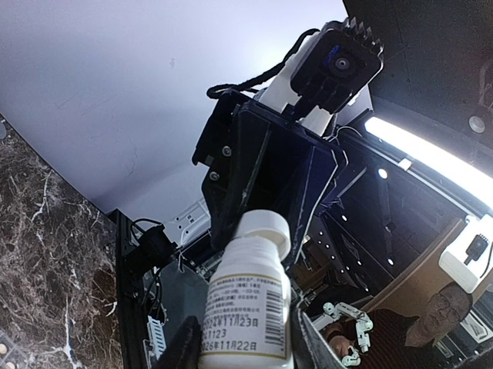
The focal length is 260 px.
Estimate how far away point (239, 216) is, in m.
0.12
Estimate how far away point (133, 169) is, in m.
0.70
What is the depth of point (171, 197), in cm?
79.1
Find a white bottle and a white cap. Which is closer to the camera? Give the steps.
White bottle: at (245, 334), depth ≈ 7.3 cm
White cap: at (267, 224), depth ≈ 11.4 cm
Compare the depths: 7.3 < 11.4
Closer to the camera: white bottle
